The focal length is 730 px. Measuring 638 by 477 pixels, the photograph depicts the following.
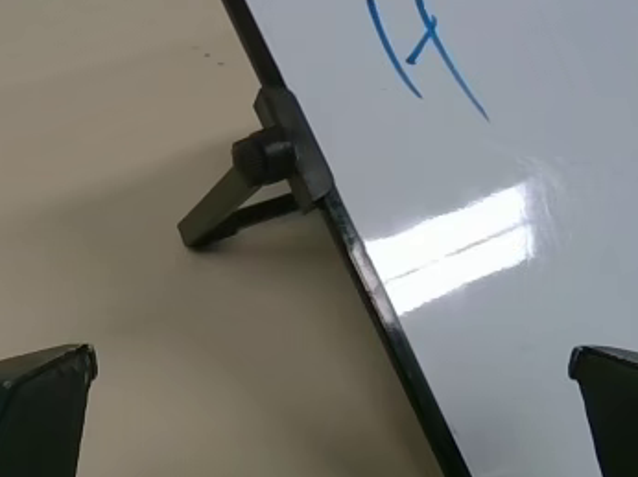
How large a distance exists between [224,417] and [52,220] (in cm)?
13.4

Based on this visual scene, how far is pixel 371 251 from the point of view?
0.18 metres

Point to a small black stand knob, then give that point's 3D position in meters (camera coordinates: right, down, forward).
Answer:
(273, 166), at (-0.011, -0.017, 0.181)

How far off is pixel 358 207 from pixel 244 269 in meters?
0.10

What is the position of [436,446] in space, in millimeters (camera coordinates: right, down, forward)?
(28, 50, 173)

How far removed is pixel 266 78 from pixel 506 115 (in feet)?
0.23

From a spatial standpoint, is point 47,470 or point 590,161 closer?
point 47,470

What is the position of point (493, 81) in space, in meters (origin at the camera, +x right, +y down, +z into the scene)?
(0.049, -0.044, 0.213)

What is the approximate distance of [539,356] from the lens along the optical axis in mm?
187

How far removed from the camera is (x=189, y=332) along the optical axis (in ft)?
0.82

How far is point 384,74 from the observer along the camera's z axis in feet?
0.66

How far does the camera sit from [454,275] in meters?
0.19

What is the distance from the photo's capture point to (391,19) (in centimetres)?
20.9

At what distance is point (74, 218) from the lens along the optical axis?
0.995ft

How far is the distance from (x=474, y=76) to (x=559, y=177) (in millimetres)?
37

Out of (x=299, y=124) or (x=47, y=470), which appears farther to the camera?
(x=299, y=124)

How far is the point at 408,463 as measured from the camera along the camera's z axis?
0.21m

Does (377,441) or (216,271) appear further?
(216,271)
